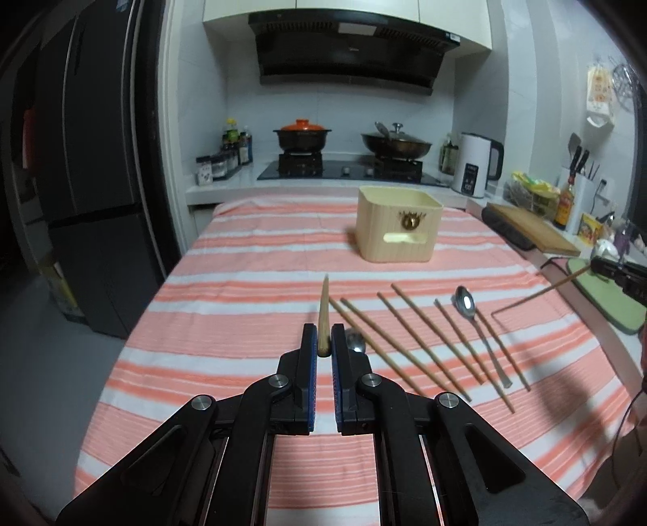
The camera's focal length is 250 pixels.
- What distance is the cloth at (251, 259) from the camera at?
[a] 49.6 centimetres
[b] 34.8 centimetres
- [a] 49.6 centimetres
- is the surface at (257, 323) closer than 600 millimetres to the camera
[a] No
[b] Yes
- [b] Yes
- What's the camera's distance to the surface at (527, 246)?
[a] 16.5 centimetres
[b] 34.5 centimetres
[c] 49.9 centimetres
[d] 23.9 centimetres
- [c] 49.9 centimetres
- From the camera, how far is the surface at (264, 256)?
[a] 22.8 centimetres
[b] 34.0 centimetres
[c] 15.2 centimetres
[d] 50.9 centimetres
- [d] 50.9 centimetres
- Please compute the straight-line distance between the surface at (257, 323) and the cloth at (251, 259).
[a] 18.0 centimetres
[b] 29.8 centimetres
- [a] 18.0 centimetres
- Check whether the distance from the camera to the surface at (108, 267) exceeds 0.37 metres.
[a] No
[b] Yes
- [b] Yes
